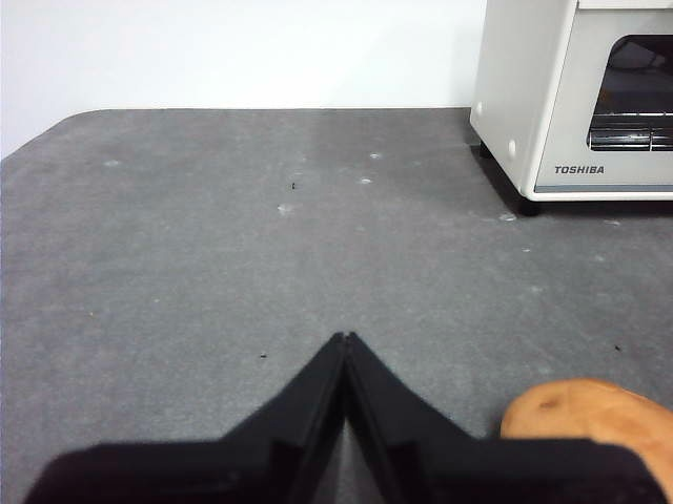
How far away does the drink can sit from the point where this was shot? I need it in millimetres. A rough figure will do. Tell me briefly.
There isn't a drink can in this view.
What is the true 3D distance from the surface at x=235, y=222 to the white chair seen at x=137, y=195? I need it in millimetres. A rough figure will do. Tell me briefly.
I don't see a white chair.
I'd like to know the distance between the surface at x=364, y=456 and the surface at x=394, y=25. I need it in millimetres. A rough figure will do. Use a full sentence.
The surface at x=364, y=456 and the surface at x=394, y=25 sit about 694 millimeters from each other.
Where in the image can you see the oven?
x=526, y=95
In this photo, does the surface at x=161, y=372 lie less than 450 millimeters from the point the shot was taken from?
Yes
